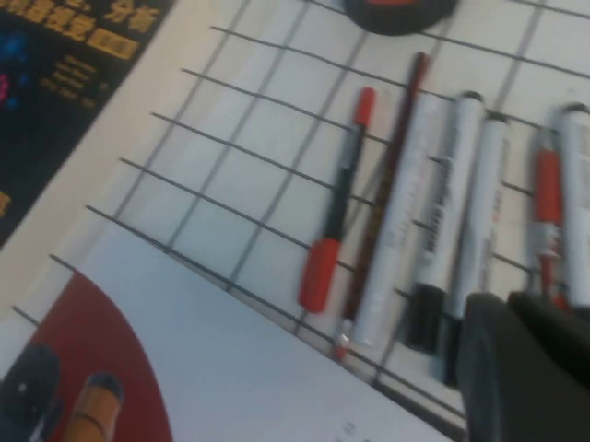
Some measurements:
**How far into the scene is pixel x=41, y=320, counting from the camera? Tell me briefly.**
The camera is 350 mm from pixel x=41, y=320.

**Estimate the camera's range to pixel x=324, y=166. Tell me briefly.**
Looks like 348 mm.

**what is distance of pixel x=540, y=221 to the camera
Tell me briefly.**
Pixel x=540, y=221 sits about 291 mm away.

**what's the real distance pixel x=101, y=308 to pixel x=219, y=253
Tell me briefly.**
It comes to 78 mm.

